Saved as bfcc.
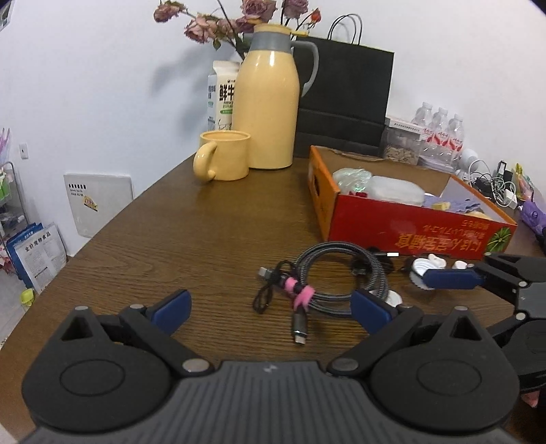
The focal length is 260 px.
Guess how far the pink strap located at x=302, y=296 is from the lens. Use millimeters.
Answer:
202 mm.
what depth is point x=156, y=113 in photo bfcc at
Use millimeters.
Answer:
720 mm.
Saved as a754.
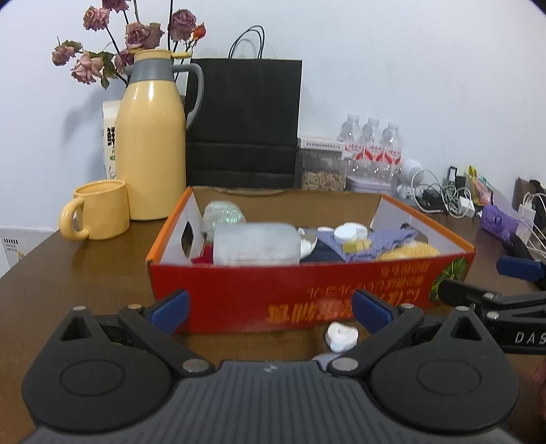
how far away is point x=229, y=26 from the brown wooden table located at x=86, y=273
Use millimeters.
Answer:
647 mm.
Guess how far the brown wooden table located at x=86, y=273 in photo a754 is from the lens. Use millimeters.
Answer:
251 mm.
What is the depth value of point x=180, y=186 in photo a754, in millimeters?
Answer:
448 mm.
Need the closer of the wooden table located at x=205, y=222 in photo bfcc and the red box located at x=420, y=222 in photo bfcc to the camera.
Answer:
The red box.
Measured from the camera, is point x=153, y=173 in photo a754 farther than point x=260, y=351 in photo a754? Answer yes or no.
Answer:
Yes.
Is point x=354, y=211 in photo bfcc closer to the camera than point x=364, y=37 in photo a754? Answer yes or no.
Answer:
Yes.
